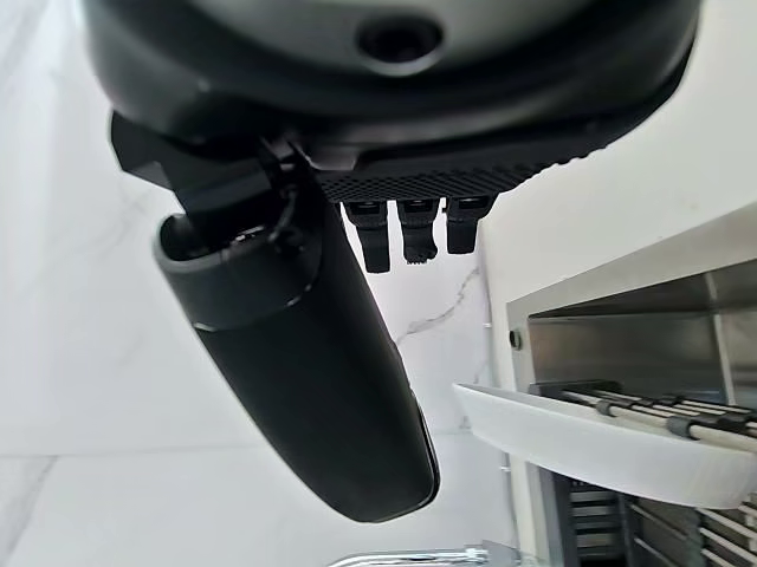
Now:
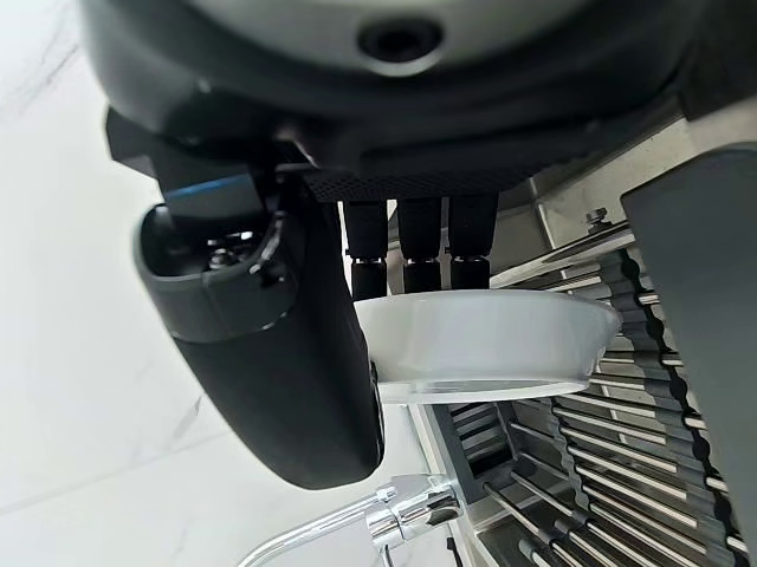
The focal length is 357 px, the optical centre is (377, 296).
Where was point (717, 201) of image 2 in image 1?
out of view
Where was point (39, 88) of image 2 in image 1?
hidden
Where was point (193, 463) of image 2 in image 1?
hidden
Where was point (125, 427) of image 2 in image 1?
hidden
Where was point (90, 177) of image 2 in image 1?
hidden
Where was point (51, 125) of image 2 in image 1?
hidden
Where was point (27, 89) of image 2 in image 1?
hidden
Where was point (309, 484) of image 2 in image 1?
on the gripper
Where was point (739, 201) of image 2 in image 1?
out of view
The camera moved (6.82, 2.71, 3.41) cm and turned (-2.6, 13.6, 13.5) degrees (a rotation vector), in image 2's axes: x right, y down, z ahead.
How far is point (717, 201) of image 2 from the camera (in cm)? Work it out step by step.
Match in image 1: out of view, so can't triangulate
Depth by eye ≈ 9.3 cm
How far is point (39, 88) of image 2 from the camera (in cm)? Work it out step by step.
Match in image 1: hidden, so can't triangulate
Depth by eye ≈ 45.2 cm
